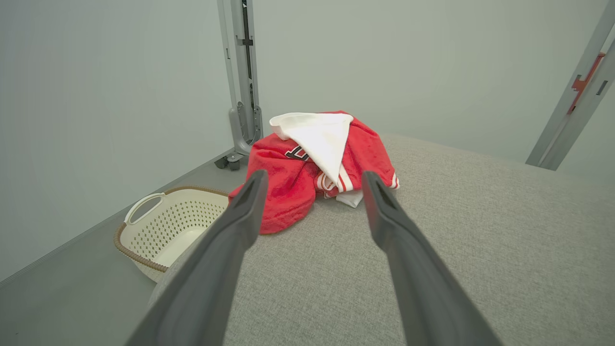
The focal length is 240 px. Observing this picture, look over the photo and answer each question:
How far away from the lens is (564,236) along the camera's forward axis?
257 mm

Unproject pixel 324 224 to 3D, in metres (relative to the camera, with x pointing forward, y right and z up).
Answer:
(0.280, 0.020, -0.071)

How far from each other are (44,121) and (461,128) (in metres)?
1.052

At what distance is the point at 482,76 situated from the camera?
620 millimetres

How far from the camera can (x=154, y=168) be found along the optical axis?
724 mm

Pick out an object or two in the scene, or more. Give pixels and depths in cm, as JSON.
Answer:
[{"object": "garment", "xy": [288, 178], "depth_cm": 29.2}]

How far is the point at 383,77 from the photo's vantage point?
736 millimetres

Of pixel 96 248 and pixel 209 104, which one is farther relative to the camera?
pixel 209 104

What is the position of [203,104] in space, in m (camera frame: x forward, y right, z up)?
(0.810, -0.359, 0.213)

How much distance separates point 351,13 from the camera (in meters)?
0.695

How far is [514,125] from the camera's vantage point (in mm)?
635

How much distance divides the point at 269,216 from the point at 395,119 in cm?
64.8

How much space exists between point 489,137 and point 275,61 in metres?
0.750

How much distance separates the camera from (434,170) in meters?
0.373

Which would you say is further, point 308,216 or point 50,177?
point 50,177

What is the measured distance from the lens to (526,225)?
272 mm

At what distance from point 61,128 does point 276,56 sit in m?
0.652

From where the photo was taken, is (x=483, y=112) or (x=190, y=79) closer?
(x=483, y=112)
